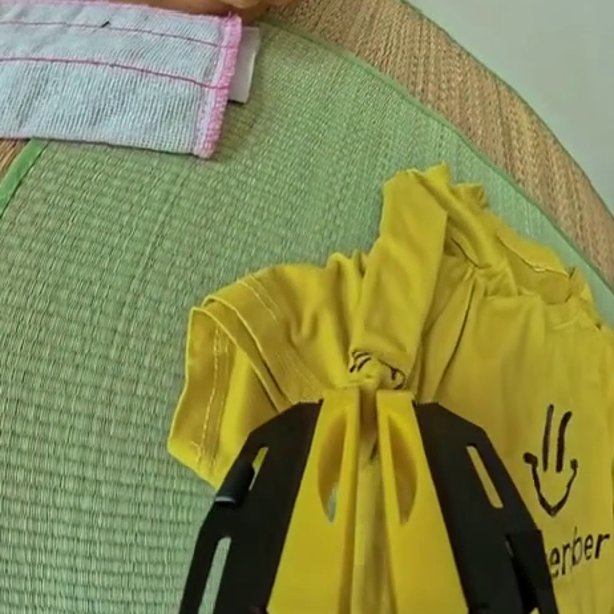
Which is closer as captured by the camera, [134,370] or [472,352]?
[134,370]

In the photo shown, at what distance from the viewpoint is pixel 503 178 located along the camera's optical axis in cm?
65.4

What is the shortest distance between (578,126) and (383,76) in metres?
0.736

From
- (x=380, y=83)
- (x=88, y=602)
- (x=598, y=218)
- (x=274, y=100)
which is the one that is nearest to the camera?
(x=88, y=602)

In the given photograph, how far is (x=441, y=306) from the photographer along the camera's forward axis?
446 mm

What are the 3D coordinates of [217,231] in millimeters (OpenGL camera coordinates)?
(-84, 72, -354)

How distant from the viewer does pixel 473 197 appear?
1.815 ft

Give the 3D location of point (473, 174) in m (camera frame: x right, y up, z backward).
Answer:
(0.274, 0.241, -0.600)

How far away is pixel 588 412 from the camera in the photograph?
23.34 inches

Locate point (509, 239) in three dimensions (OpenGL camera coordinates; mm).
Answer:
(334, 129, -581)

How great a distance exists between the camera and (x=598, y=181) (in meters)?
1.002

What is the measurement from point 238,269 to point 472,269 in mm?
324

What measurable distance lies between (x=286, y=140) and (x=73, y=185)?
23.2 centimetres

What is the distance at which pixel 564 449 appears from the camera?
0.516 m

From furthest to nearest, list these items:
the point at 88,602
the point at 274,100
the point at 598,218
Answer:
1. the point at 598,218
2. the point at 274,100
3. the point at 88,602

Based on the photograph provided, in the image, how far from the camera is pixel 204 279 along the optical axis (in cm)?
33.3

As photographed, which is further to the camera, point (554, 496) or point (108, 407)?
point (554, 496)

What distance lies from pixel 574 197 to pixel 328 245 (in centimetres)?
88.1

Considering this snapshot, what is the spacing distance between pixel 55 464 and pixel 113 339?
10.4cm

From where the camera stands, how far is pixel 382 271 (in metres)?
0.372

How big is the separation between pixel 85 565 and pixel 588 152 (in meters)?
1.427

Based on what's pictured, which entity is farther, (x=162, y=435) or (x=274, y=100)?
(x=274, y=100)

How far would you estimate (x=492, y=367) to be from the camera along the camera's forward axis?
1.546 feet
